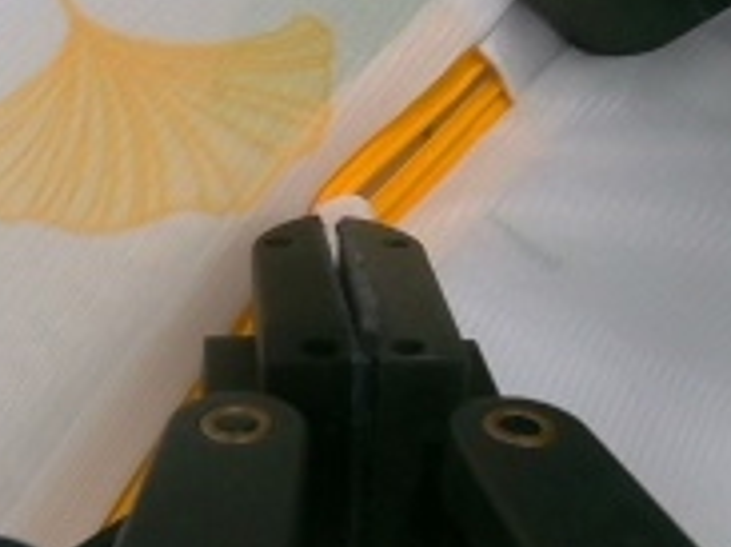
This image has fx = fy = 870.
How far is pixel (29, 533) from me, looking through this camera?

93 millimeters.

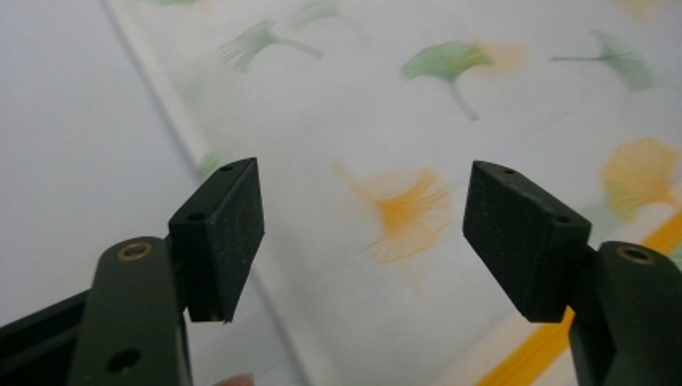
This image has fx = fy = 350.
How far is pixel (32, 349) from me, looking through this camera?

61 millimeters.

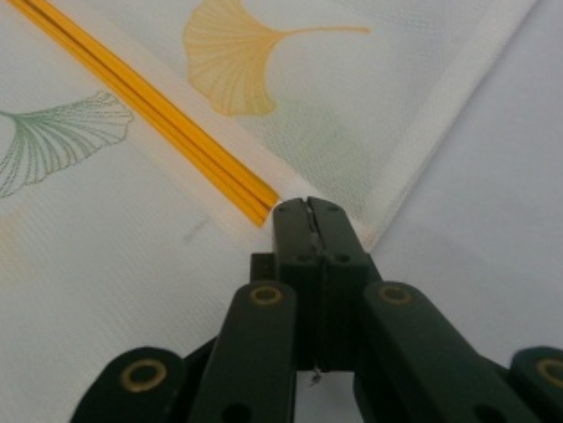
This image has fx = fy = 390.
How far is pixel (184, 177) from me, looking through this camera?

121 millimeters.

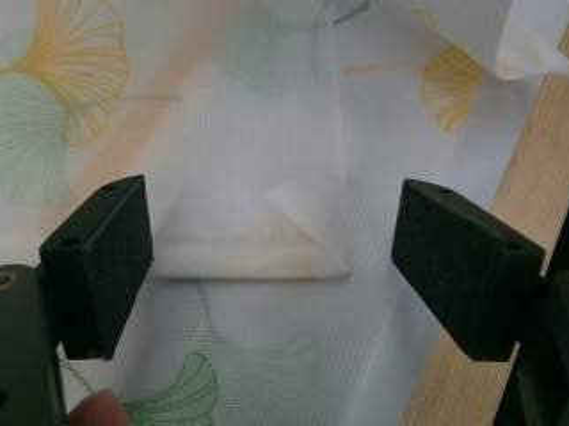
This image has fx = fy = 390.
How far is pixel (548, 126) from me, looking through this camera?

153 millimeters.

